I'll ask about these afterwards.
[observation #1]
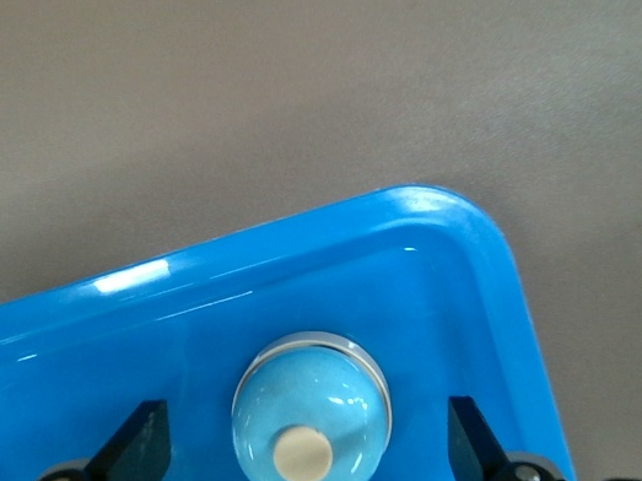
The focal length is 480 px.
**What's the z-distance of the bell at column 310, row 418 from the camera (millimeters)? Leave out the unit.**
166

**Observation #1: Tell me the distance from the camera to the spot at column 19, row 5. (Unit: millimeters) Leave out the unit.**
207

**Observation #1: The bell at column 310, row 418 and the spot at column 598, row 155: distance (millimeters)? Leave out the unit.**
155

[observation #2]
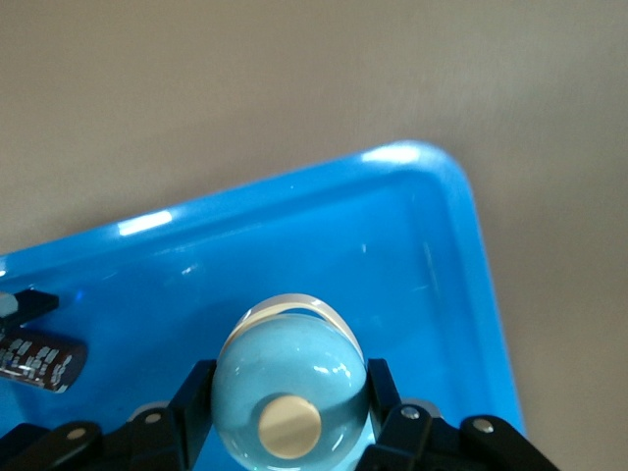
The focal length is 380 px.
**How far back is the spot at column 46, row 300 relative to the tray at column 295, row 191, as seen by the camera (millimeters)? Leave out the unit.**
35

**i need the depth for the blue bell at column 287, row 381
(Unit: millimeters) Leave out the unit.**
123

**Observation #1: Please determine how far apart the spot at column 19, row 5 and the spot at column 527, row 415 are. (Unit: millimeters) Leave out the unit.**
264

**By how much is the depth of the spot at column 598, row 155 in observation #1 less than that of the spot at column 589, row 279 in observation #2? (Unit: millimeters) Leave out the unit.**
53

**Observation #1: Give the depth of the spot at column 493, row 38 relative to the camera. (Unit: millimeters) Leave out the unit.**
191

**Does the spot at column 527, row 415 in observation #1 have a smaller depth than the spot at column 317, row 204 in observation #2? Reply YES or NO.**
YES

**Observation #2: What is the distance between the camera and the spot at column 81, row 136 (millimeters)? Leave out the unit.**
233

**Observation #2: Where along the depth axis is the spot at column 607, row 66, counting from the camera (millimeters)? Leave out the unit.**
226

